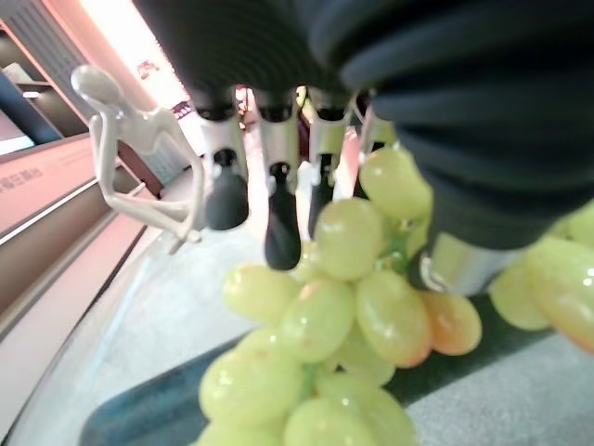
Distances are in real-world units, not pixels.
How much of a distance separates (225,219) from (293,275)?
36 mm

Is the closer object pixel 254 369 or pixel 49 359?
pixel 254 369

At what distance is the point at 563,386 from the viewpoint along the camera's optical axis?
0.129 metres

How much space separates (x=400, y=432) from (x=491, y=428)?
0.078 meters

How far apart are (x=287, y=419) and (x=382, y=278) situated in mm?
55

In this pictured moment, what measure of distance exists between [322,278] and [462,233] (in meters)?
0.058

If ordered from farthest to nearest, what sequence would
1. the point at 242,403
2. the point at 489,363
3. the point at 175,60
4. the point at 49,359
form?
the point at 49,359 → the point at 489,363 → the point at 242,403 → the point at 175,60

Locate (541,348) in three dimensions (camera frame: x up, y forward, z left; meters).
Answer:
(-0.054, 0.139, -0.116)

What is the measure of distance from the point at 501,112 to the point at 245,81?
0.183 feet

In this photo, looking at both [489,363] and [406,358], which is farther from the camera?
[489,363]

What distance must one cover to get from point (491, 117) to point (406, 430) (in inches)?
3.78

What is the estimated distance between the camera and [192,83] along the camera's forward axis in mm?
72

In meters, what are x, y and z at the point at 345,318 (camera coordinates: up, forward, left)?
(-0.028, 0.099, -0.014)

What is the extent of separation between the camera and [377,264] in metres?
0.105

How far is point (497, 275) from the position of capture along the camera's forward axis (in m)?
0.065

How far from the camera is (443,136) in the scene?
0.051m

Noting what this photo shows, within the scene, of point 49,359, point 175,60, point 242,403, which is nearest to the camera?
point 175,60

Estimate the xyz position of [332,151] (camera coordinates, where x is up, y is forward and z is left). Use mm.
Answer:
(37, 123, -12)

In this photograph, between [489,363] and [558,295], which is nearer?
[558,295]

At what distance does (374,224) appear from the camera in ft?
0.323

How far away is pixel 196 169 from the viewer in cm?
35.8

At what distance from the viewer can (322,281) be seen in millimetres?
105

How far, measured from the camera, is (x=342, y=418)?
85 mm
